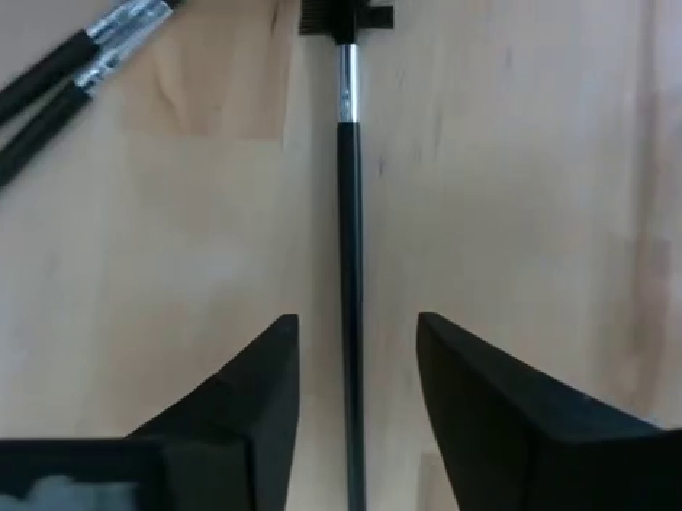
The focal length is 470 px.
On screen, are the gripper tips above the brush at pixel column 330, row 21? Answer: no
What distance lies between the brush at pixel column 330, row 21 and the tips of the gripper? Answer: about 8.4cm
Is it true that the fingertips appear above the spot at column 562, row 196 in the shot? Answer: no
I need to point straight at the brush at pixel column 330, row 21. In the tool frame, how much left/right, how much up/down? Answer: left: 0.8cm and up: 7.1cm
